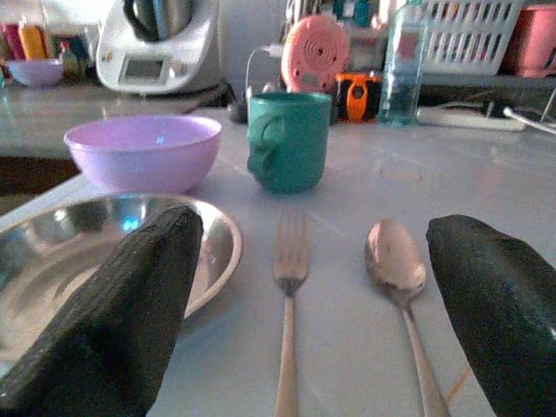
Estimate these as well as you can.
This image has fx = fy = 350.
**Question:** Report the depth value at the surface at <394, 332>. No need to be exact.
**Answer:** 196 mm.

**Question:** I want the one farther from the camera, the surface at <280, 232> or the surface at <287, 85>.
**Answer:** The surface at <287, 85>.

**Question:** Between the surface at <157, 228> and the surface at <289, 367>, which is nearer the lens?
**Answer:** The surface at <157, 228>.

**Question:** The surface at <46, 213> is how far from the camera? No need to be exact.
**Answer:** 238 mm.

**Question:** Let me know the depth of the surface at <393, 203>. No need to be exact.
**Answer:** 347 mm.

